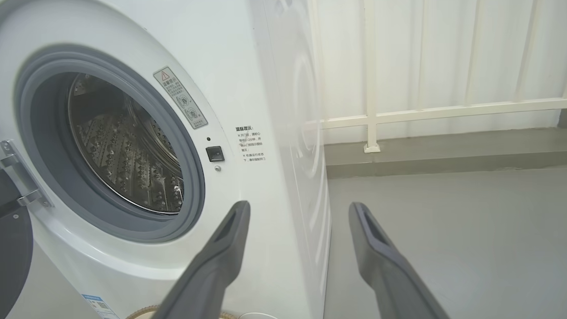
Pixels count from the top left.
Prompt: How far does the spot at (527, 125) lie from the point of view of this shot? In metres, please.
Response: 1.008 m

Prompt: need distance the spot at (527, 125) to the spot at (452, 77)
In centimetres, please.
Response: 42.9 cm

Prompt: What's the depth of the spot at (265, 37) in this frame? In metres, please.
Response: 0.261 m

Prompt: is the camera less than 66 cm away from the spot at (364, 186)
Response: Nope

